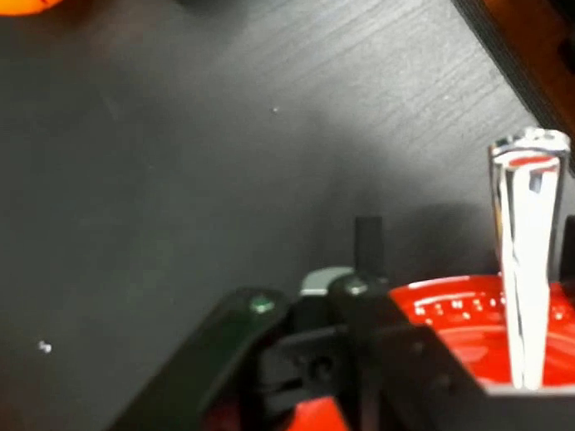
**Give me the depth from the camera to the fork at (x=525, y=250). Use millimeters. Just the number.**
129

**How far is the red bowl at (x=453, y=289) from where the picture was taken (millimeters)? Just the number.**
166

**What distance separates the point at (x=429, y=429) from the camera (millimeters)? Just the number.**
79

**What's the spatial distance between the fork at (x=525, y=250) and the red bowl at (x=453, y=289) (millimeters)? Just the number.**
40

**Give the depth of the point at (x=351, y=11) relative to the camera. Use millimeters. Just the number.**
221

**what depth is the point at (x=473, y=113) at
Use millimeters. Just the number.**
214

